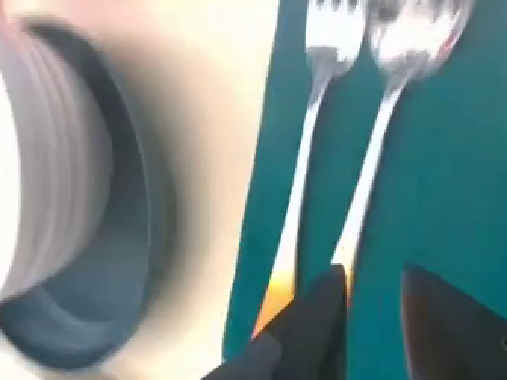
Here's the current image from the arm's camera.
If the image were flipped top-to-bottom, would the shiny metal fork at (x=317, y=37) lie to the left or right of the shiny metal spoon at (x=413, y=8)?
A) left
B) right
A)
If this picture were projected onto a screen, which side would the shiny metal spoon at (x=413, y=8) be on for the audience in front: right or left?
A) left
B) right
B)
